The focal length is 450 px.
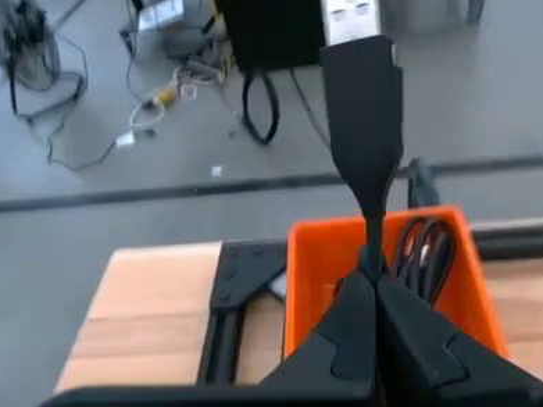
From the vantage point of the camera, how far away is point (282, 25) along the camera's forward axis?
2197mm

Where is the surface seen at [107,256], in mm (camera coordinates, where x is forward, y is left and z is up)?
(1701, 580, -191)

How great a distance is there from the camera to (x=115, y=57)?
2.867 m

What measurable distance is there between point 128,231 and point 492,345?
5.524ft

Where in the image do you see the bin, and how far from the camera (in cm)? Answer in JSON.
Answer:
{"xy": [318, 267], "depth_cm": 31.0}

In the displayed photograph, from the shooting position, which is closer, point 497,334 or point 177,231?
point 497,334

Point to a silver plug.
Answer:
(352, 11)

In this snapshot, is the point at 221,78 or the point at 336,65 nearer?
the point at 336,65

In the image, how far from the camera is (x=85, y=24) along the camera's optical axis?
335.9 centimetres

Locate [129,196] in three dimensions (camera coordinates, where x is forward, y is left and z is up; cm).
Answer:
(192.1, 56.6, 2.6)

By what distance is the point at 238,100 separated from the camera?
2261 mm

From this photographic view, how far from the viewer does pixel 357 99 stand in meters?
0.100

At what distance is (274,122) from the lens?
1.858 m

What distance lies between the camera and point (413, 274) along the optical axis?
0.848ft

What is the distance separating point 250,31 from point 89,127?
923 millimetres

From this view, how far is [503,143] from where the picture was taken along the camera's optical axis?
166.0 centimetres

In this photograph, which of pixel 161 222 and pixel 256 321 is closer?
pixel 256 321

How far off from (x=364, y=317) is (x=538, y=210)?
5.209 feet

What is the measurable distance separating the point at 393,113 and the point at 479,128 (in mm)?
1874
